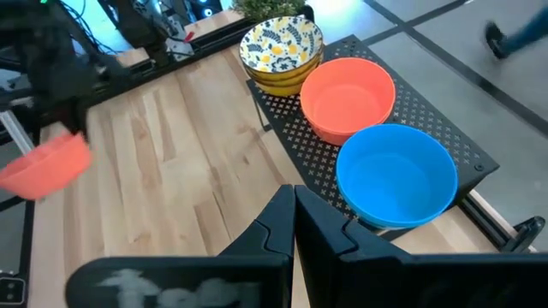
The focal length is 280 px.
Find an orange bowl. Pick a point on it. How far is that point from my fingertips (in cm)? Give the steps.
Where the fingertips would meet: pixel (299, 200), depth ~ 10.9 cm
Orange bowl: pixel (348, 89), depth ~ 40.6 cm
Ahead = object depth - fingertip depth = 40.6 - 10.9 = 29.7 cm
Right of the fingertips ~ 10.1 cm
Down from the fingertips ~ -11.1 cm
Straight-line distance = sqrt(ahead**2 + right**2 + down**2) = sqrt(29.7**2 + 10.1**2 + (-11.1)**2) = 33.3 cm
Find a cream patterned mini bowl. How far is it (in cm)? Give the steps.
Position in the image: (282, 43)
Edge pixels: (242, 60), (321, 34)
Size in the image = sqrt((321 - 242)**2 + (60 - 34)**2) = 83 px
True size ~ 11.9 cm
Distance from the camera = focal length * true size / size in the image = 280 * 11.9 / 83 = 40.1 cm
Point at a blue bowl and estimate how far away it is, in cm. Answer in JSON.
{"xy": [396, 169], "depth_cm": 33.1}
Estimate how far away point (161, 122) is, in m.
0.656
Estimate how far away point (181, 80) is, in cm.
72.5
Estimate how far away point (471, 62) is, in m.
1.732
